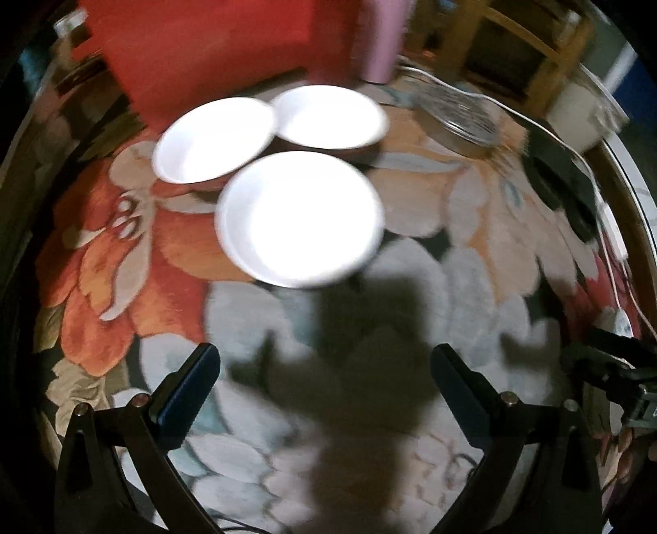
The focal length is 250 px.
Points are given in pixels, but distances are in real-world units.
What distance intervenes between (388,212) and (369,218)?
6.8 cm

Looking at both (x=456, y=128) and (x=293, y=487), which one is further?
(x=456, y=128)

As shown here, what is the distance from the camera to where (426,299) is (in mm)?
201

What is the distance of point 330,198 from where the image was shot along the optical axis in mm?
188

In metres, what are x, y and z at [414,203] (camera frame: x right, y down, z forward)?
(0.086, -0.069, 0.232)

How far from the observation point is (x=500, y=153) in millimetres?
288

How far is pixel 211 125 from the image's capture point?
0.200 meters

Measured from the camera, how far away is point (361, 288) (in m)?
0.199

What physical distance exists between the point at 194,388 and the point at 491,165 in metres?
0.390

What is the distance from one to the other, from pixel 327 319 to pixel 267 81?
0.345 metres

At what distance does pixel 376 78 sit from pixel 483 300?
344 millimetres

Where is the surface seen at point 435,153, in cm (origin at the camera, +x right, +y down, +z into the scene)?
(13.1, -14.7, 26.3)

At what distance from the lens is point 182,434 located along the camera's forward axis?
0.066m

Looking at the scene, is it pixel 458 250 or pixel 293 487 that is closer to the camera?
pixel 293 487

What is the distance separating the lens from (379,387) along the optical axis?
175mm

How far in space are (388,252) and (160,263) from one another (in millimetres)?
201

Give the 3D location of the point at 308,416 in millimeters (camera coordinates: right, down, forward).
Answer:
(-13, 104, 164)

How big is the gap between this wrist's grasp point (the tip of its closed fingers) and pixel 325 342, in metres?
0.055

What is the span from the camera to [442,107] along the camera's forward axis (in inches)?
9.79

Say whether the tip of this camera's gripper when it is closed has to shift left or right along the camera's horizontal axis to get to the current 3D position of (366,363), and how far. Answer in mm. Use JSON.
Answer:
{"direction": "right", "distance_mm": 29}

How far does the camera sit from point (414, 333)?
0.626 ft

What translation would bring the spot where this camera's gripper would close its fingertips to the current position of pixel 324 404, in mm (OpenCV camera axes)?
(-2, 60, 37)

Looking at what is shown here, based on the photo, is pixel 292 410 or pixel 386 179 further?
pixel 386 179

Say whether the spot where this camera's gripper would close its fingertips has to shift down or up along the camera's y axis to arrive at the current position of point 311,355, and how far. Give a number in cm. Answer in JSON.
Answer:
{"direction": "down", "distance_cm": 2.5}

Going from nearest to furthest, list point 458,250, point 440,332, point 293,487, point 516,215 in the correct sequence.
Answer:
point 293,487 → point 440,332 → point 458,250 → point 516,215

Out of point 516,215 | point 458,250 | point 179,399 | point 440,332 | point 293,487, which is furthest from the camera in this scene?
point 516,215

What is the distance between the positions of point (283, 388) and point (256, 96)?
34.8 centimetres
